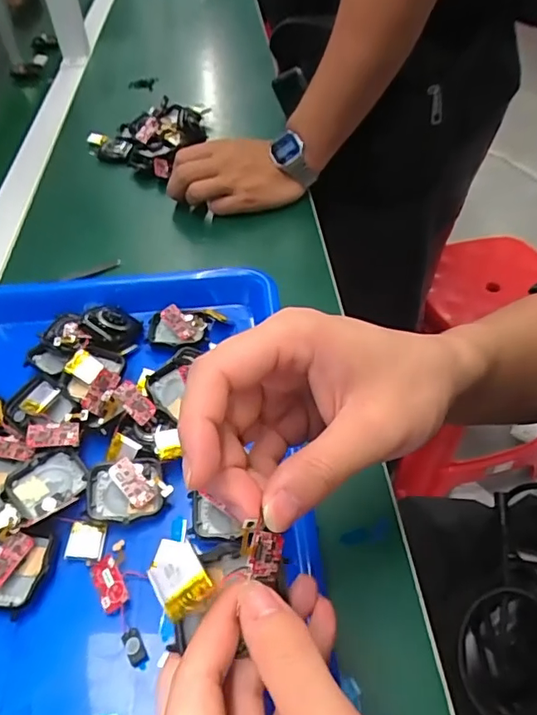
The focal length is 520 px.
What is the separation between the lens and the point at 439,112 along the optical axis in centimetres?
53.8

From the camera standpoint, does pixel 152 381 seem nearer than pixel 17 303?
Yes

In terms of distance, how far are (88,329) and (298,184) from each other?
0.27 metres

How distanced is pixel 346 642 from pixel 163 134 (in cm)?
55.5

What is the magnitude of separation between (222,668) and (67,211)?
55.8 cm

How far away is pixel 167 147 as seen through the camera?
602 mm

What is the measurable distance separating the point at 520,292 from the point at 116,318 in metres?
0.74

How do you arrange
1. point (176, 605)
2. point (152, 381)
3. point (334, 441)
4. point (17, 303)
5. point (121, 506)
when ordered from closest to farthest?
point (176, 605) → point (334, 441) → point (121, 506) → point (152, 381) → point (17, 303)

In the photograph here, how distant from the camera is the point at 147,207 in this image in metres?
0.57

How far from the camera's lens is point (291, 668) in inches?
6.39

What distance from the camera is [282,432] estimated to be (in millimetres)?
249

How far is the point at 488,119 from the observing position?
62.2 centimetres

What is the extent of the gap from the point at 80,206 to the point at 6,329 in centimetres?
24.0

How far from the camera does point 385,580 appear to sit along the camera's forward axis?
287 millimetres

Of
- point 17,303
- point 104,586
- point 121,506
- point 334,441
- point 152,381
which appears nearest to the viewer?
point 334,441

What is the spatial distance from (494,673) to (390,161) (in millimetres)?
483

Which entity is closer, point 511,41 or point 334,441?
point 334,441

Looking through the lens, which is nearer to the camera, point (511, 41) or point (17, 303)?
point (17, 303)

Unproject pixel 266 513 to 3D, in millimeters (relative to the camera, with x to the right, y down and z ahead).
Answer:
(-1, 58, 194)

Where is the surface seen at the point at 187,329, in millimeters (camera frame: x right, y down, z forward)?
(-62, -21, 396)

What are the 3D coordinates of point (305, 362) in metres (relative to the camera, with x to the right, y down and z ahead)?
(0.014, 0.002, 0.206)

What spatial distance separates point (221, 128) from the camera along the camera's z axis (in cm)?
68.8

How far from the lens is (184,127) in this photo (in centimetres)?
59.8
